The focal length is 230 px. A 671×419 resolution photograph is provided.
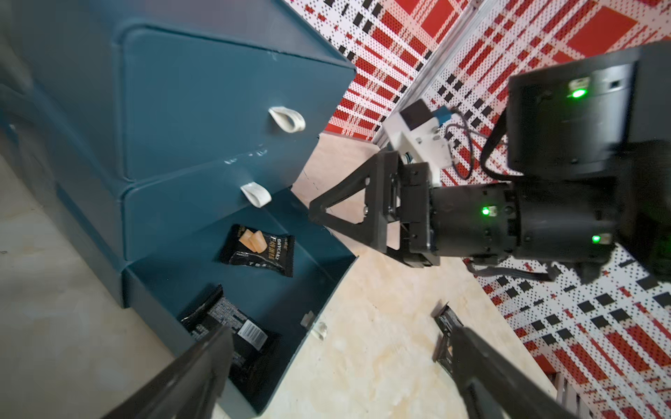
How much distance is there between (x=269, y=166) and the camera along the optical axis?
0.221 metres

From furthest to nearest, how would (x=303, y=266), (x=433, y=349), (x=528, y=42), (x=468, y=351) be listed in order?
(x=528, y=42) > (x=433, y=349) > (x=303, y=266) > (x=468, y=351)

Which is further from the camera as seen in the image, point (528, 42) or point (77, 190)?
point (528, 42)

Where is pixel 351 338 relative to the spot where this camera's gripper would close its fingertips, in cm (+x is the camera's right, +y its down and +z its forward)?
(1.7, 10.9, 21.0)

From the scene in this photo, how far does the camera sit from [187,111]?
0.113 m

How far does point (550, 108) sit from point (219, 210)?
23.7 centimetres

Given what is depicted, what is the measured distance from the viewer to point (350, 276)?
37.0 cm

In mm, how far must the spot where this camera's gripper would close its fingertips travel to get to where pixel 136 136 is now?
118

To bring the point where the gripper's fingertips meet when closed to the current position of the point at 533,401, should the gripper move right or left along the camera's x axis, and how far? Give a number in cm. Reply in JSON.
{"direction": "right", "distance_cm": 4.8}

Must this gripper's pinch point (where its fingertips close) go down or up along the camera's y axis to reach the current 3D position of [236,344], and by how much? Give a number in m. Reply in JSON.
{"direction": "down", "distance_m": 0.070}

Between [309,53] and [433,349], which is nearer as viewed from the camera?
[309,53]

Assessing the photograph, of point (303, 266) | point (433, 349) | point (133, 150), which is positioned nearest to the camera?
point (133, 150)

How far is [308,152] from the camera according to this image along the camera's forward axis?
10.53 inches

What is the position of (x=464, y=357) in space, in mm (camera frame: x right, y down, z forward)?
(46, 51, 86)

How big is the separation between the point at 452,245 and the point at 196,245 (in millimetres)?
262

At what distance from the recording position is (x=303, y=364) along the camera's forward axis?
0.257 metres

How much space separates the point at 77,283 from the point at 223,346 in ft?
0.670

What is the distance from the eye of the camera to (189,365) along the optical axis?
0.241 ft

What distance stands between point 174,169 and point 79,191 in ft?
0.222

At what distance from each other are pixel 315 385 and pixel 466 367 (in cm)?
21.9

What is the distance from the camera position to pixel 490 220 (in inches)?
6.54

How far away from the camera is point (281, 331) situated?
260mm

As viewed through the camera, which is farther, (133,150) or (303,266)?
(303,266)

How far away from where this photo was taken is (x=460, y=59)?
0.655 m

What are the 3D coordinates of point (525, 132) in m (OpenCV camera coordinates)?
(0.114, -0.043, 0.144)

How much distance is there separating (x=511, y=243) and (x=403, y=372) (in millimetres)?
242

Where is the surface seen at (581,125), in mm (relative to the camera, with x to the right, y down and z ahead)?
(129, -41, 125)
